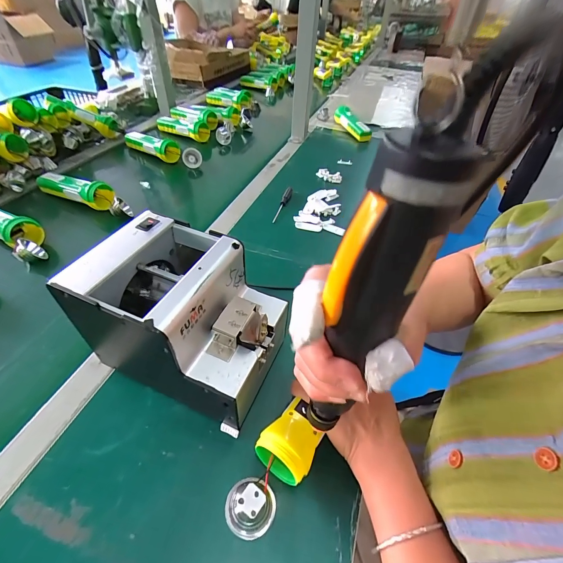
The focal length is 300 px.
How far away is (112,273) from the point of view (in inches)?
10.37

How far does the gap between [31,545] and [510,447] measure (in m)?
0.371

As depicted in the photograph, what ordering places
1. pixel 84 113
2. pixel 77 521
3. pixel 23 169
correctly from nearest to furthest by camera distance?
pixel 77 521 < pixel 23 169 < pixel 84 113

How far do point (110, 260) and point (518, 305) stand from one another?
0.344 m

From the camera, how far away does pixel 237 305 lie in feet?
0.973

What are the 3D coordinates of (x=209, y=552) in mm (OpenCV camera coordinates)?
(-60, 225, 250)

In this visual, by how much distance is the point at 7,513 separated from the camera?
257 mm

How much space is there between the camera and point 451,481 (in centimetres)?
22.2

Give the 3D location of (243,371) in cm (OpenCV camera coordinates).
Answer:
(-3.4, 8.3, 27.5)

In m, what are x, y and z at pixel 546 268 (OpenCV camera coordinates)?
(0.189, -0.009, 0.214)

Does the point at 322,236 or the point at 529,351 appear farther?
the point at 322,236

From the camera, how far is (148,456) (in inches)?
11.58

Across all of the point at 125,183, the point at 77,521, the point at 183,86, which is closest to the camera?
the point at 77,521

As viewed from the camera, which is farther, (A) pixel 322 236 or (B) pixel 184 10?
(B) pixel 184 10

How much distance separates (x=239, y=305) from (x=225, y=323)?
2.5 centimetres

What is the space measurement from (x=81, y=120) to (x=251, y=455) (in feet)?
2.808

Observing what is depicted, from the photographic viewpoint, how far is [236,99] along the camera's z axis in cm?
95.5

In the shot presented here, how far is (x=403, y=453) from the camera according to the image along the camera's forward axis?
0.259 metres

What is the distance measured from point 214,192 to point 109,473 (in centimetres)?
79.4

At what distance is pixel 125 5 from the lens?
0.726 metres

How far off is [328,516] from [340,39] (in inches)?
106.82

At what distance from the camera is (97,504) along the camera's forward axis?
0.870 ft

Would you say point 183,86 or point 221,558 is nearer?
point 221,558
